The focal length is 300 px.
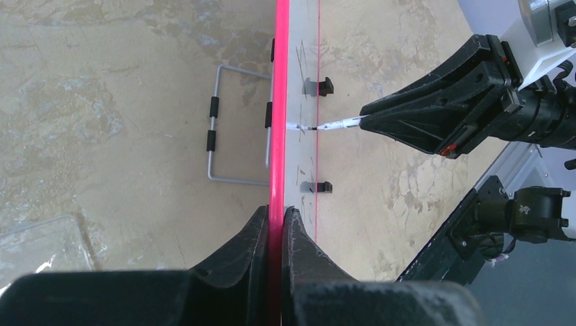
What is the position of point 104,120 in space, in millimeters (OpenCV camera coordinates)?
(-204, -47, 333)

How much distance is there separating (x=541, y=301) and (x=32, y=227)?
917 mm

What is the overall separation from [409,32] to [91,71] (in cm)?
53.6

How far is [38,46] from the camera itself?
1.037ft

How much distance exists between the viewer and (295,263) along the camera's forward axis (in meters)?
0.080

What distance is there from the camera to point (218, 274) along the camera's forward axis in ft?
0.232

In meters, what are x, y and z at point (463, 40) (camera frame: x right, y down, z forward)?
(0.388, -0.270, 0.644)

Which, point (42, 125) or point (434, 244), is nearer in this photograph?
point (42, 125)

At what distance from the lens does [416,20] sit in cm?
58.4

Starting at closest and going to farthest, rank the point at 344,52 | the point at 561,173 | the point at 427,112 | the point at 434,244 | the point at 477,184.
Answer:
the point at 427,112 < the point at 344,52 < the point at 434,244 < the point at 477,184 < the point at 561,173

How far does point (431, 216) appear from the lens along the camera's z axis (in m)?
0.537

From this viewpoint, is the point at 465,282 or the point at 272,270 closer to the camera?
the point at 272,270

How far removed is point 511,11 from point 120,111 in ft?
2.459

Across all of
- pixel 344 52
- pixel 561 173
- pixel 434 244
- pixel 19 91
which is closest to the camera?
pixel 19 91

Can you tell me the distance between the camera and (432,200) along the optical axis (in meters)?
0.544

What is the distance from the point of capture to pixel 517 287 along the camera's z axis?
60.9cm

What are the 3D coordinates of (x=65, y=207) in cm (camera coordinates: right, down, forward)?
(-22.9, 4.5, 30.9)

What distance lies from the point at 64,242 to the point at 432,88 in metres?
0.393

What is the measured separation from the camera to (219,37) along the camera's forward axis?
0.403 meters

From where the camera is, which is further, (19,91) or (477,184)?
(477,184)

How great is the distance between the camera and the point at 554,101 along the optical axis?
249mm

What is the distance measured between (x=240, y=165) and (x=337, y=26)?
0.952 ft

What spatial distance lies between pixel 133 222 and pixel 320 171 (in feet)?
0.835
